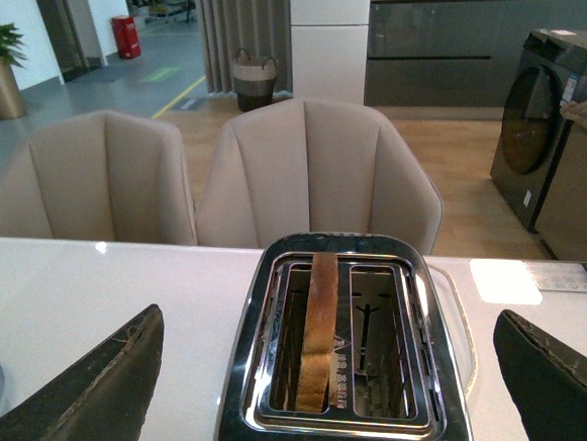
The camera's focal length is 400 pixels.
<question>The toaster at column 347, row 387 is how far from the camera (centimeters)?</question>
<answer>25 cm</answer>
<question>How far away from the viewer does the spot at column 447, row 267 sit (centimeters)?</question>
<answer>64 cm</answer>
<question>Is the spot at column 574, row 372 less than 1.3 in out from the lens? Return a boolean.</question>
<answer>false</answer>
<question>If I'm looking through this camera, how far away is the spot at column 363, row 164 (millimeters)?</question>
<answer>853 mm</answer>
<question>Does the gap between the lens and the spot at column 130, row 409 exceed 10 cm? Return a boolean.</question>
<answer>false</answer>
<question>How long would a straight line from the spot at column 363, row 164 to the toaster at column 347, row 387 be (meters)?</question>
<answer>0.66 m</answer>
